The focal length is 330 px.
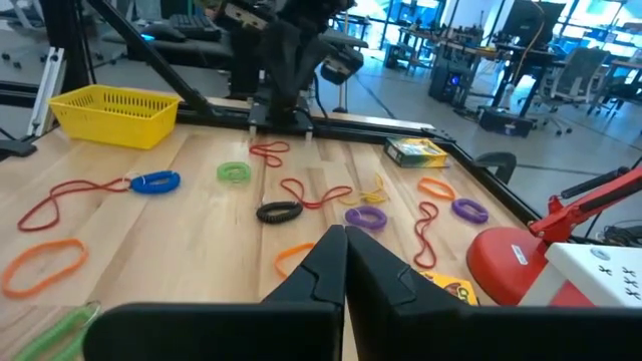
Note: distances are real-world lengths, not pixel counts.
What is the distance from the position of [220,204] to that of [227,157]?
0.13 metres

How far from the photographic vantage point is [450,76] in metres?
4.31

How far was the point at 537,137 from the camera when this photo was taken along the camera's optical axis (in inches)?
151.00

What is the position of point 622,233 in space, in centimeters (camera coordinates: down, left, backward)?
(32.0, -190.9, -203.1)

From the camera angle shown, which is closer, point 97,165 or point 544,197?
point 97,165

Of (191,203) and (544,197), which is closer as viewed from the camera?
(191,203)

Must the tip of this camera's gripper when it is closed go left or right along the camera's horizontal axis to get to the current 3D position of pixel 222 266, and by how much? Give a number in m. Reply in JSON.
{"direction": "left", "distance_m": 0.105}

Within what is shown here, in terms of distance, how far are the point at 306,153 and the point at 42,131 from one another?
0.40 m

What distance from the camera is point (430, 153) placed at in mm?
606

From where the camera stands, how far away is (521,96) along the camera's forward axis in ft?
13.10

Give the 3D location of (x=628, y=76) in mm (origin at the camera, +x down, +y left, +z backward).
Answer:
(-1346, -3952, -4132)

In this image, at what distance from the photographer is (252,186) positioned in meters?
0.46

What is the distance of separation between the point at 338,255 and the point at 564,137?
5.00 m

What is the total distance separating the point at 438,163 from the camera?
24.17 inches

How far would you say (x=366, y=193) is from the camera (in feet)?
1.60

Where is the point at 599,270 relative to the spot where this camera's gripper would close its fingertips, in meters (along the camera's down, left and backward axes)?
(0.030, -0.145, -0.070)

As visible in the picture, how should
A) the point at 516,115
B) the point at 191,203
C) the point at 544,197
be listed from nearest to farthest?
the point at 191,203
the point at 544,197
the point at 516,115

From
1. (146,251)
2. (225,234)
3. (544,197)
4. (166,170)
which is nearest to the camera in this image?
(146,251)

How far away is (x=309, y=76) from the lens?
1.250ft

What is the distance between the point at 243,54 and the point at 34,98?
22.76 inches

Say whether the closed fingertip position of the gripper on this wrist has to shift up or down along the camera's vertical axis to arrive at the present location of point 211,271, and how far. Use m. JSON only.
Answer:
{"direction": "down", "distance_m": 0.067}

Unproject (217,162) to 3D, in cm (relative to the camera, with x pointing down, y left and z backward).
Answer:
(-2.9, 15.5, -49.7)

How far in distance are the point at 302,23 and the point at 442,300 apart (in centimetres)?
38.1

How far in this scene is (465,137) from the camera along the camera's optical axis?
11.178 feet

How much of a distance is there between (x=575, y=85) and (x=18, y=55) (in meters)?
5.98

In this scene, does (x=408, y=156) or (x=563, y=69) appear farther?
(x=563, y=69)

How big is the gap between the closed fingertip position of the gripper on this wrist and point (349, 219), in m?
0.31
